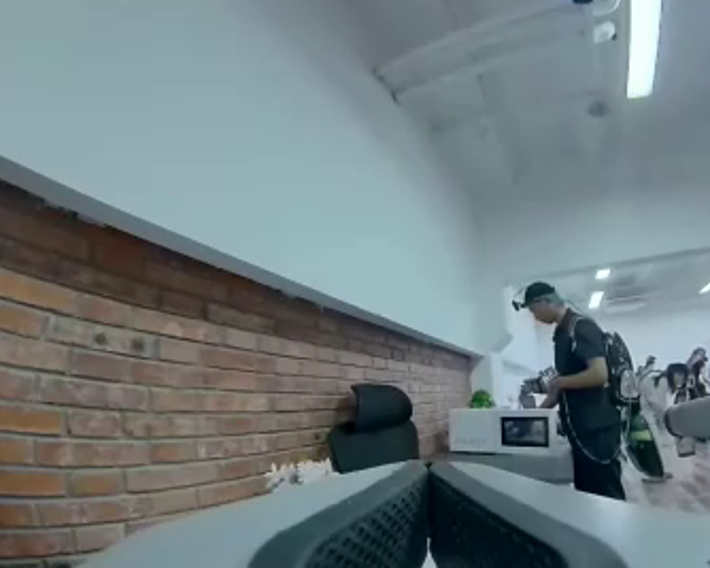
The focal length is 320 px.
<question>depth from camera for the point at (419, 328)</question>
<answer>Approximately 1.593 m.</answer>
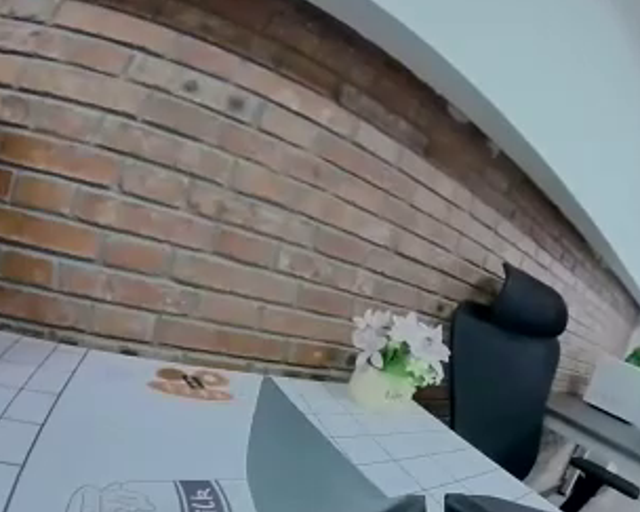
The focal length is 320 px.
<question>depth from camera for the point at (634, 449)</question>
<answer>Approximately 0.499 m.</answer>
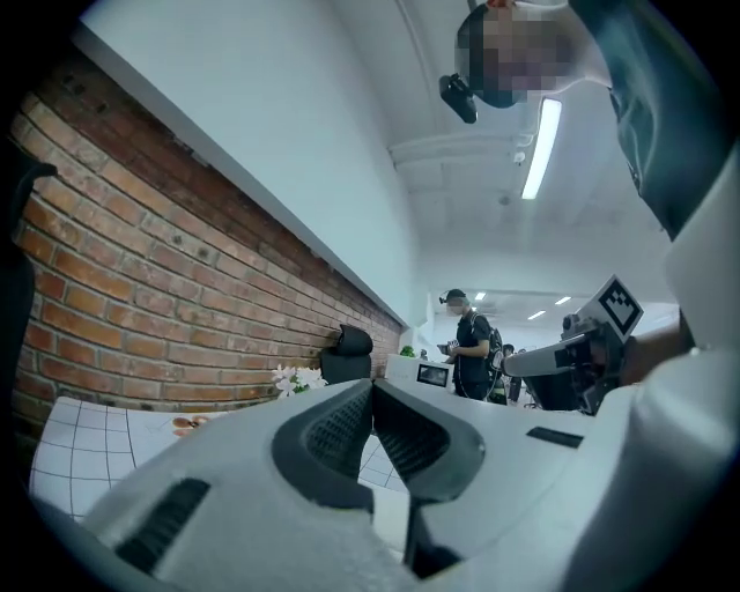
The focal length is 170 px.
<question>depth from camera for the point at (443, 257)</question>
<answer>Approximately 2.804 m.</answer>
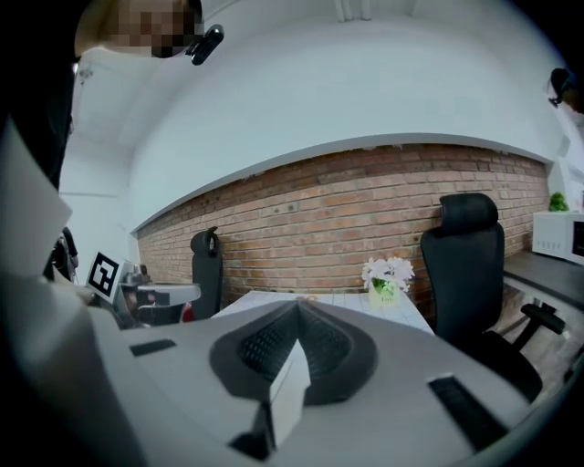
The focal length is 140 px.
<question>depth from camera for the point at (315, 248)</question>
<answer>Approximately 0.691 m.</answer>
